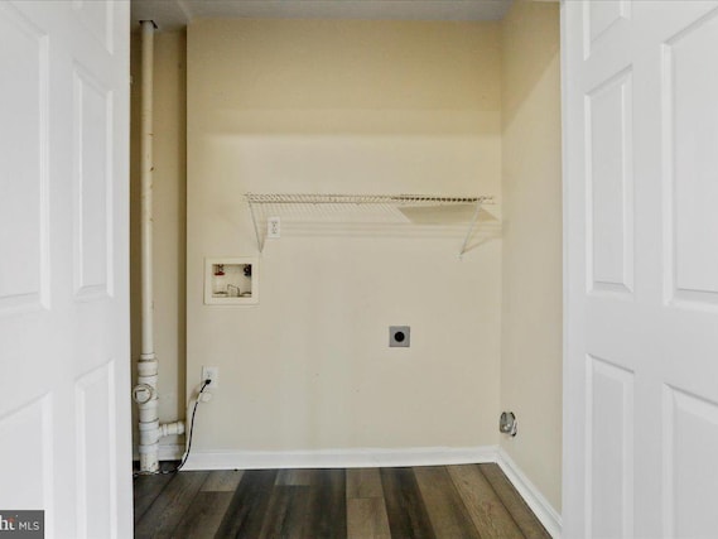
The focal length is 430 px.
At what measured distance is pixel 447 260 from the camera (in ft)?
8.00

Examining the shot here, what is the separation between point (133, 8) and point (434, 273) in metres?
2.09

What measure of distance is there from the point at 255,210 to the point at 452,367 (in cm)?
141

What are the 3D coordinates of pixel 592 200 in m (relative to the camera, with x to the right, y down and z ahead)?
(0.67, -0.20, 1.23)

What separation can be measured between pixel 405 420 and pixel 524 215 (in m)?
1.28

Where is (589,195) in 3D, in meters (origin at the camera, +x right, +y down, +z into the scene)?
(0.67, -0.21, 1.24)

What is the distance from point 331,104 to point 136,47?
115cm

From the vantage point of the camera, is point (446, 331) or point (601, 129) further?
point (446, 331)

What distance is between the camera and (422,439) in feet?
7.97

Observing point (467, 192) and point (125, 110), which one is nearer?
point (125, 110)

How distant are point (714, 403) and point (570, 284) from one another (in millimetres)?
518

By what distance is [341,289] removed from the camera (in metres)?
2.41

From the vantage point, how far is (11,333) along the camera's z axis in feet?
2.78

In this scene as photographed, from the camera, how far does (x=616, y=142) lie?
3.71 feet

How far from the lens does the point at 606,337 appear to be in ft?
3.87

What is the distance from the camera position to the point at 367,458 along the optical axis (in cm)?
240

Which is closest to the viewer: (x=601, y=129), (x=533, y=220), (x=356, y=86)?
(x=601, y=129)

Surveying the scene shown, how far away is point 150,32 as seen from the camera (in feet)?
7.68

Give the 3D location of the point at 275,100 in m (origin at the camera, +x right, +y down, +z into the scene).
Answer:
(-0.46, -0.93, 2.39)

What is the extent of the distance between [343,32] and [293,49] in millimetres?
298

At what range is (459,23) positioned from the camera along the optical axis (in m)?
2.43

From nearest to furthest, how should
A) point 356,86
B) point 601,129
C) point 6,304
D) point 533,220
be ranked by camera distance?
point 6,304
point 601,129
point 533,220
point 356,86

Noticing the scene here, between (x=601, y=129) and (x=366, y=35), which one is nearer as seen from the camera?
(x=601, y=129)
